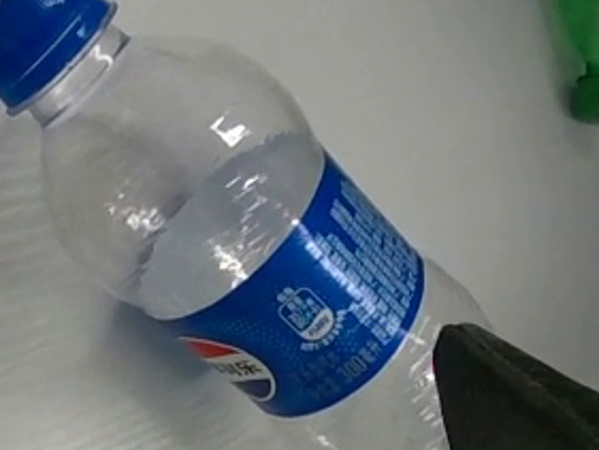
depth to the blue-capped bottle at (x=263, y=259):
17.5 cm
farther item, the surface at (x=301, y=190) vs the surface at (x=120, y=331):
the surface at (x=120, y=331)
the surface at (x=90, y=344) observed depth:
20.2 cm
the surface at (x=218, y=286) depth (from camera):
17.6 cm
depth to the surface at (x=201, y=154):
17.8 cm
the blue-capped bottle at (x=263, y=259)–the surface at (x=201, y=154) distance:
2.6 cm
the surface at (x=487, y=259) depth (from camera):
32.0 cm
